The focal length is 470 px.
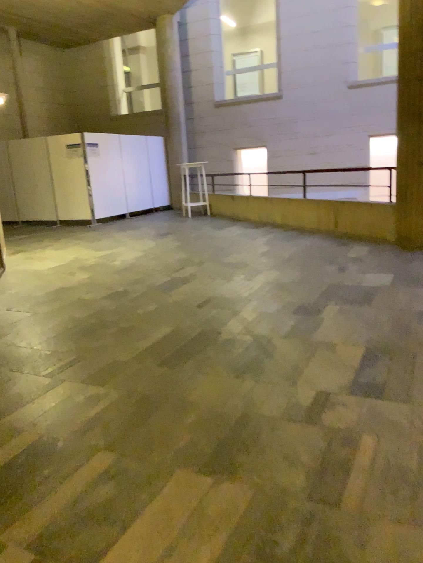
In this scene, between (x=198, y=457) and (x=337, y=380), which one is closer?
(x=198, y=457)

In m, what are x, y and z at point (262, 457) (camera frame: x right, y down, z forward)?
(0.19, 0.67, 1.73)

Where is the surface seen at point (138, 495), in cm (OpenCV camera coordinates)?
(-24, 74, 157)

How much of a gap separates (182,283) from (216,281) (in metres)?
0.31

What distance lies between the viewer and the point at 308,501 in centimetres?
149

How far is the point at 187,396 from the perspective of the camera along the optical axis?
2.24 m

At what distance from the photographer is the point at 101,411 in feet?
7.05

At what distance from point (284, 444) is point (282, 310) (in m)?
1.68

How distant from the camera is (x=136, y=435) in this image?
76.0 inches

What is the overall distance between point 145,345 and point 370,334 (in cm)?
139

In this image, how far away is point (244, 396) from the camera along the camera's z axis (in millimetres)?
2205

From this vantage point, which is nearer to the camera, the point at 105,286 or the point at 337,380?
the point at 337,380

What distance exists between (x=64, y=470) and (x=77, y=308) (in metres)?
2.24

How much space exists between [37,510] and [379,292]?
2.95 m

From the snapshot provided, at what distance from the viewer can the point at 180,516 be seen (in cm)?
146

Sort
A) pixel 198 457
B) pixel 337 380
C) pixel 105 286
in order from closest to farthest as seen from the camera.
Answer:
pixel 198 457 → pixel 337 380 → pixel 105 286

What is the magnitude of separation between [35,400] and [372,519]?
162cm

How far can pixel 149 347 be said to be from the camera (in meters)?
2.90

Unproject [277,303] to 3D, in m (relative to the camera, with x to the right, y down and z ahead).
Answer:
(0.51, 0.22, 3.57)

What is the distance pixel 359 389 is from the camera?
2186 mm

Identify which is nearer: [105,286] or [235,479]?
[235,479]

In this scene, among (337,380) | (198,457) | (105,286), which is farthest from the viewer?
(105,286)

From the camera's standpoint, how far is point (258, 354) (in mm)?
2684
